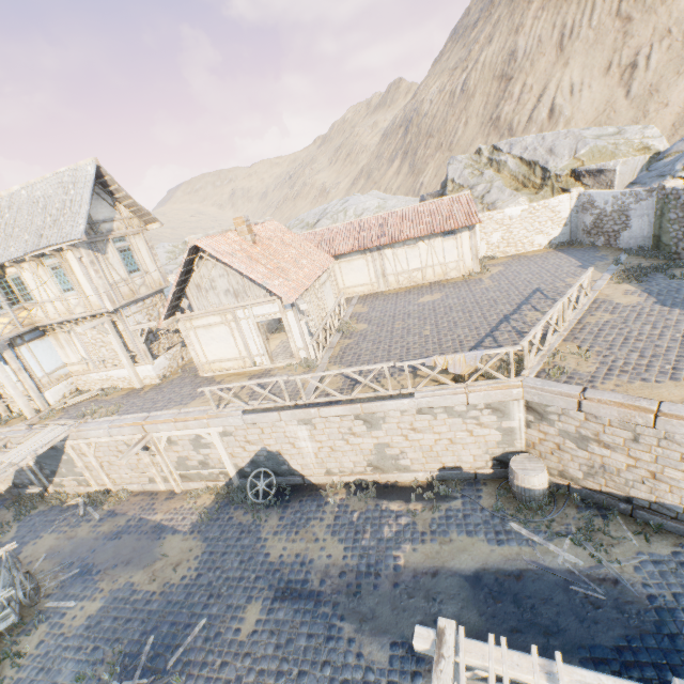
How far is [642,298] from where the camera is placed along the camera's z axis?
12.7 m

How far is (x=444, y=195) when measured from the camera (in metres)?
30.3

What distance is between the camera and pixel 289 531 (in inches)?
436

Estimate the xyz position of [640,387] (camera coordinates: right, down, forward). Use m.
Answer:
(7.40, 1.12, 8.47)

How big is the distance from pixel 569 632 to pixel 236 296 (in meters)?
13.9

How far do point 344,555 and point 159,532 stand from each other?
23.5 feet

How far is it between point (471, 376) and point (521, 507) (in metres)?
3.90

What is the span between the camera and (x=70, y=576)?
11.5 m

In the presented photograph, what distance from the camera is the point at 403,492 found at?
1141cm

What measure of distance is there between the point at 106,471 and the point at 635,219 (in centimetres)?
2790

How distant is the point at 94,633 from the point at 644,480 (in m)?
15.1

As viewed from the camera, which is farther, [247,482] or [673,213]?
[673,213]

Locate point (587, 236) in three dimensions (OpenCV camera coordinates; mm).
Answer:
(14915, -6402, 20797)

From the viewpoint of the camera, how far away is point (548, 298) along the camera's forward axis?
1478 cm

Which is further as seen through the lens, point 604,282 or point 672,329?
point 604,282

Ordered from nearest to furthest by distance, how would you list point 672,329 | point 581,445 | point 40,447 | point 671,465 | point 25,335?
point 671,465, point 581,445, point 672,329, point 40,447, point 25,335

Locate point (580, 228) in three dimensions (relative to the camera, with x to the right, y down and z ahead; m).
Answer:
(14.77, -7.04, 21.14)

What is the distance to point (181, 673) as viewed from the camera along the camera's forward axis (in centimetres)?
815

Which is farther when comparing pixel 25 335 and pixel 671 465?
pixel 25 335

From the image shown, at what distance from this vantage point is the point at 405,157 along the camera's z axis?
6284 cm

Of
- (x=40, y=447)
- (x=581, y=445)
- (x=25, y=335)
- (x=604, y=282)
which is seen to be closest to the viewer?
(x=581, y=445)

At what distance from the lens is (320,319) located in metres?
16.0

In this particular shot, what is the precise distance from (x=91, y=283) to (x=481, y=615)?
1778 centimetres
